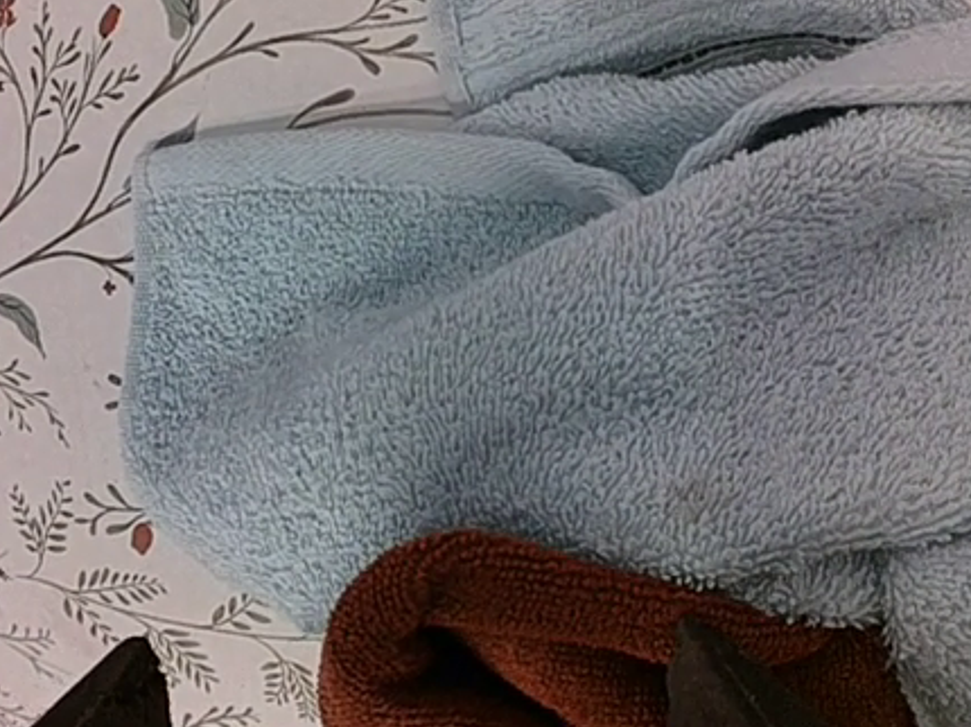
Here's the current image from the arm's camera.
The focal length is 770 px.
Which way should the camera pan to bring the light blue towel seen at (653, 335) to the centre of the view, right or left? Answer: right
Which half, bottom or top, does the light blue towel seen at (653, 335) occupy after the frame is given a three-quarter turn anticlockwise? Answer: bottom
